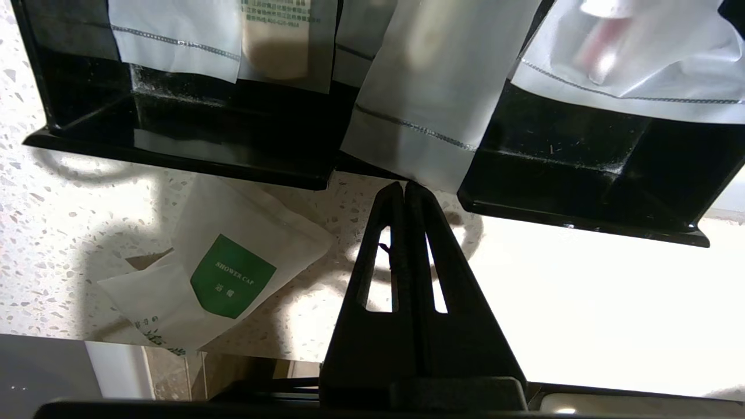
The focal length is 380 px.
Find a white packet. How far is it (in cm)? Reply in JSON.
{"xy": [177, 35], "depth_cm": 12.1}
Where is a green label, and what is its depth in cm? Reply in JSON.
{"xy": [231, 277], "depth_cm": 15.2}
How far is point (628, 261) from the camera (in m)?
0.19
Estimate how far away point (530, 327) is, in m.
0.21
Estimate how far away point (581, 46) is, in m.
0.12
